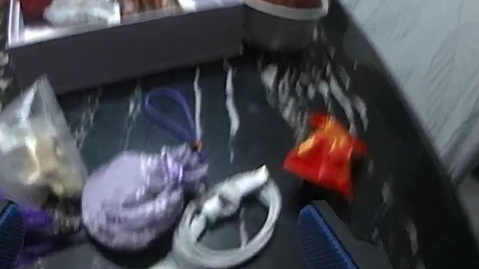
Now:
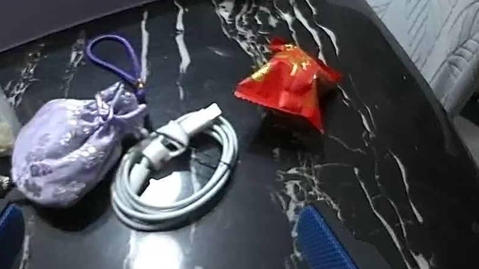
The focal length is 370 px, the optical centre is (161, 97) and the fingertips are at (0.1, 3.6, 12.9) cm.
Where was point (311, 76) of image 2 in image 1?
[346, 152]
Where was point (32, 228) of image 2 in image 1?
[98, 265]
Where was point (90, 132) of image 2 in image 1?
[161, 188]
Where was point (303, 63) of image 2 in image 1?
[340, 140]
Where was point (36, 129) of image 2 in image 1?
[110, 179]
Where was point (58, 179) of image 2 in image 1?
[132, 227]
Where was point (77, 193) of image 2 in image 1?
[148, 241]
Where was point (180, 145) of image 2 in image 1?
[233, 203]
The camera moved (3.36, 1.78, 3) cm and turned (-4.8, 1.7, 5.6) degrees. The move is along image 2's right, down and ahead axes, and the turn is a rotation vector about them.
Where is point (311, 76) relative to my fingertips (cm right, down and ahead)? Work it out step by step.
Same point in image 1: (346, 152)
Lens distortion: too large to triangulate
Depth ≈ 19.6 cm
Right of the camera ≈ 8.4 cm
Down from the camera ≈ -1.2 cm
Offset = (right, down, depth) - fingertips = (8.4, -1.2, 19.6) - (0.1, 3.6, 12.9) = (8.3, -4.8, 6.7) cm
Between the fingers? no
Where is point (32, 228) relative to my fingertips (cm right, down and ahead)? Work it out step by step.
Same point in image 1: (98, 265)
Lens distortion: too large to triangulate
Depth ≈ 17.8 cm
Right of the camera ≈ -6.8 cm
Down from the camera ≈ 6.9 cm
Offset = (right, down, depth) - fingertips = (-6.8, 6.9, 17.8) - (0.1, 3.6, 12.9) = (-6.9, 3.3, 4.9) cm
Between the fingers? no
